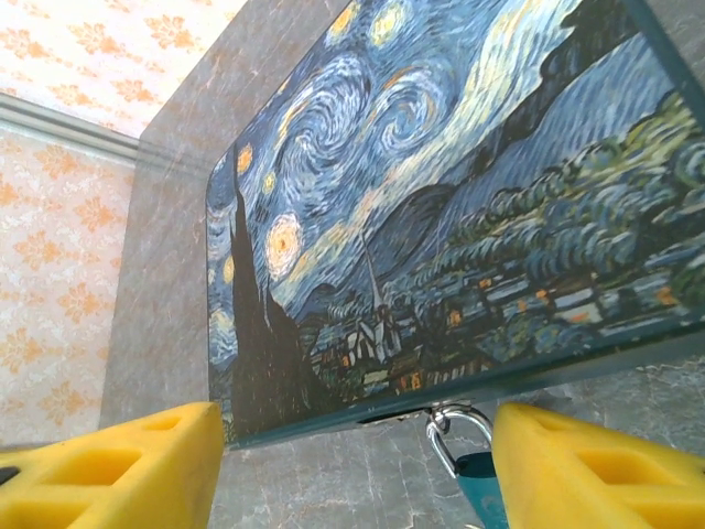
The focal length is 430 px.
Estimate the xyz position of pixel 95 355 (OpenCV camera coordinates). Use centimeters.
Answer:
(-39.0, 14.1, 63.7)

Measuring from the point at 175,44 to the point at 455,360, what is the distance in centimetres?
55.2

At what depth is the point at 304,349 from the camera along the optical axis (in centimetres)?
12.7

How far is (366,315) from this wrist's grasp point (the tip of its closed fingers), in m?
0.028

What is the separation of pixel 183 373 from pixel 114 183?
0.461 meters

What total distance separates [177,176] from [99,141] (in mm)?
292

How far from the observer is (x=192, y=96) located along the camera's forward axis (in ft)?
1.650

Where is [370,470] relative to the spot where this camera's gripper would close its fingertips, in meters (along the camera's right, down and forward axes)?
(0.006, 0.062, 0.107)

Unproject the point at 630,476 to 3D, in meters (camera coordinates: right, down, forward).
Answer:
(0.046, 0.036, 0.071)

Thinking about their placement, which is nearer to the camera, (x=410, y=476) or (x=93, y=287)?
(x=410, y=476)

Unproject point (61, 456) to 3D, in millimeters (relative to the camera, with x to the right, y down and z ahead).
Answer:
(-47, 31, 68)

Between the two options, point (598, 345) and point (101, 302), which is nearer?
point (598, 345)

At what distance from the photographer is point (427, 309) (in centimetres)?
9.7

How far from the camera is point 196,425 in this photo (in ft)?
0.264

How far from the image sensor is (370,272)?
0.372 feet

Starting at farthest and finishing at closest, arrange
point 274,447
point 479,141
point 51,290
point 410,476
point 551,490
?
point 51,290 > point 274,447 > point 410,476 > point 479,141 > point 551,490

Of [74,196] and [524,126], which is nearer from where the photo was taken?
[524,126]

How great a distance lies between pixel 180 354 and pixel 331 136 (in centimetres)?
32.6

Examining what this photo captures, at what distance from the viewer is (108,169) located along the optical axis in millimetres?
699

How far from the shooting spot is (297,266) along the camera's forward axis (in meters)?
0.138

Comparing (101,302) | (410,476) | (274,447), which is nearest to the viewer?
(410,476)

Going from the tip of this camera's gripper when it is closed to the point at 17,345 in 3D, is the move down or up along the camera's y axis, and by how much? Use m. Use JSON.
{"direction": "down", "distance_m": 0.080}

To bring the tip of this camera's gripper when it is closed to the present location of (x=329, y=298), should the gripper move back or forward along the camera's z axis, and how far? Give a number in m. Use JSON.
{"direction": "forward", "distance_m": 0.031}

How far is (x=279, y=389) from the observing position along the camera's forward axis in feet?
0.434

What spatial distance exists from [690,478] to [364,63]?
0.405ft

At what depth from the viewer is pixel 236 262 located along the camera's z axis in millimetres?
168

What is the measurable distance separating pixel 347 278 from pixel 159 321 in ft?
1.296
